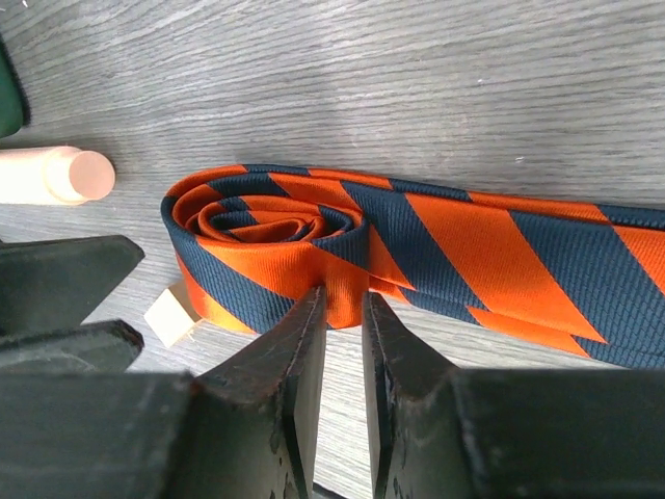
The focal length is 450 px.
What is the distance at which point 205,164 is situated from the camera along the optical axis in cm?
19.9

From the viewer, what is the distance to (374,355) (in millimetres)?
96

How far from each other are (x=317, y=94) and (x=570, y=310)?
10.2 cm

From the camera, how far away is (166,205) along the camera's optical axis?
0.522 feet

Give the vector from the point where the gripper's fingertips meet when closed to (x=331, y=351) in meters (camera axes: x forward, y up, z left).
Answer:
(0.058, -0.030, 0.003)

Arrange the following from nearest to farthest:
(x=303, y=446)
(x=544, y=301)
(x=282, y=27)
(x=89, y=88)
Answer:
(x=303, y=446), (x=544, y=301), (x=282, y=27), (x=89, y=88)

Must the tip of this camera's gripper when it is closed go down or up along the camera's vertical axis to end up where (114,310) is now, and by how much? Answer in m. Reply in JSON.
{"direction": "down", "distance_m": 0.028}

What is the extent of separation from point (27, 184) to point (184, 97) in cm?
12.3

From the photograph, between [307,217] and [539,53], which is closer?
[539,53]

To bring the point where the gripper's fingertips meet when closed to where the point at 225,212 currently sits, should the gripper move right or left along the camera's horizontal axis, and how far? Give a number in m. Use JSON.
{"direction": "left", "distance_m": 0.041}

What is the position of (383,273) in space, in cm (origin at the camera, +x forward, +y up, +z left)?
(15.4, -0.8, -1.8)

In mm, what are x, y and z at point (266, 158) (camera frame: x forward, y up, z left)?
(176, 35, 26)

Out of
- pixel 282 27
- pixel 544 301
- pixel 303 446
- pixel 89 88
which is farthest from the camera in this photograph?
pixel 89 88

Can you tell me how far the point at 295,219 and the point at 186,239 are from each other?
3.6 centimetres

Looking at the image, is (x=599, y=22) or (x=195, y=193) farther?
(x=195, y=193)

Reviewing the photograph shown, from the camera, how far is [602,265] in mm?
112

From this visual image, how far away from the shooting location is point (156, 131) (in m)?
0.209

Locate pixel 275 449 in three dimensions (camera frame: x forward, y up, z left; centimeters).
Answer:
(6.2, -2.8, 0.8)

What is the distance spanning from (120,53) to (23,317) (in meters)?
0.118

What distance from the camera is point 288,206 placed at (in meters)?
0.160

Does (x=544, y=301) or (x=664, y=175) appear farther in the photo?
(x=544, y=301)

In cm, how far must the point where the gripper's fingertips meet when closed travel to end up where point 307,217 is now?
3.1

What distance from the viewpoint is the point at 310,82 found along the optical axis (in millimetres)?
149

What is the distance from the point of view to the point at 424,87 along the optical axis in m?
0.127

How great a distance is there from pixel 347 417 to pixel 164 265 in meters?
0.133

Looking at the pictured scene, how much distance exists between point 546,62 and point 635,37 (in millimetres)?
19

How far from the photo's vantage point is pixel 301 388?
0.090m
